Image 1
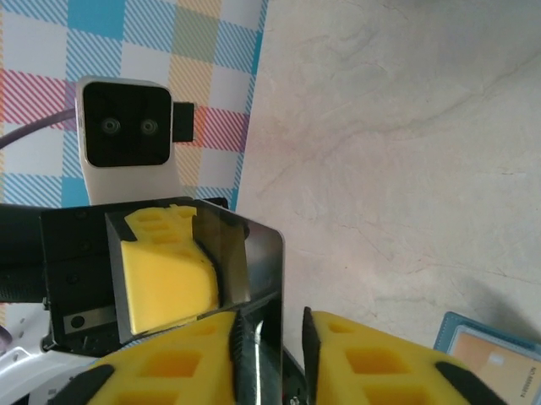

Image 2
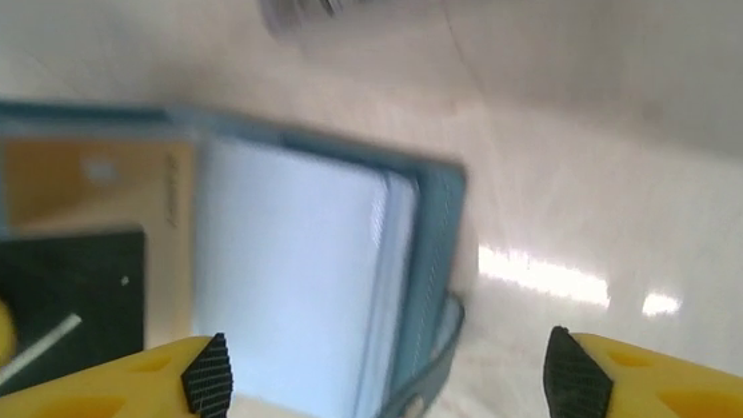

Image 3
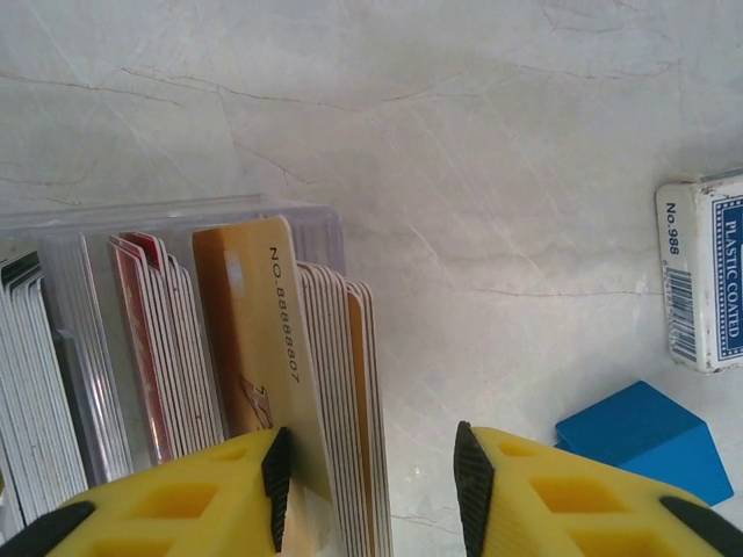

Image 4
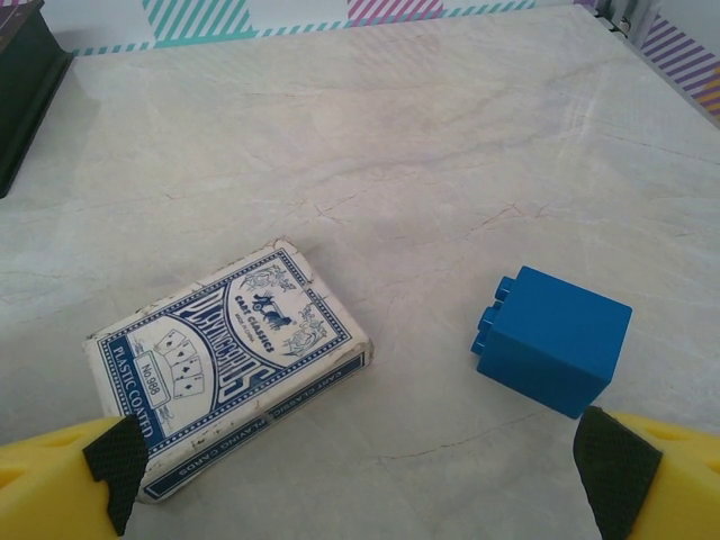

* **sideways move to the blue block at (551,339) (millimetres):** right: 63
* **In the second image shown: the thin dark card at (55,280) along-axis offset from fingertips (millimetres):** 32
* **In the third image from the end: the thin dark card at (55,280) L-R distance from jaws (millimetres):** left: 80
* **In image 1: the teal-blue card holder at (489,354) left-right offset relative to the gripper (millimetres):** right: 167
